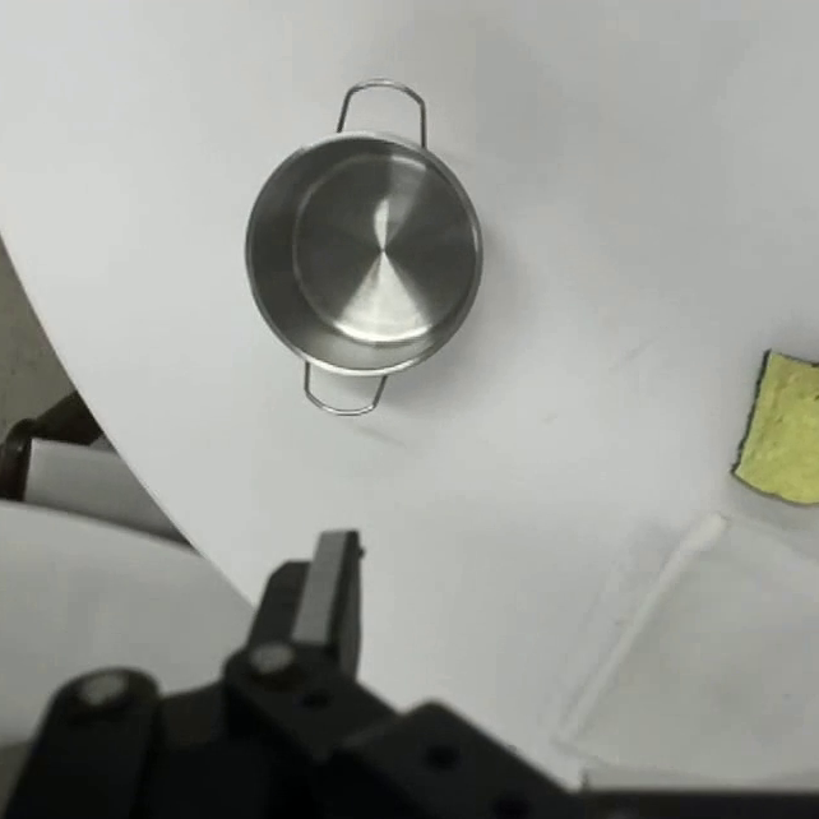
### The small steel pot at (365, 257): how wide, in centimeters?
10.5

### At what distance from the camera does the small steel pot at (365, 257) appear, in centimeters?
43.6

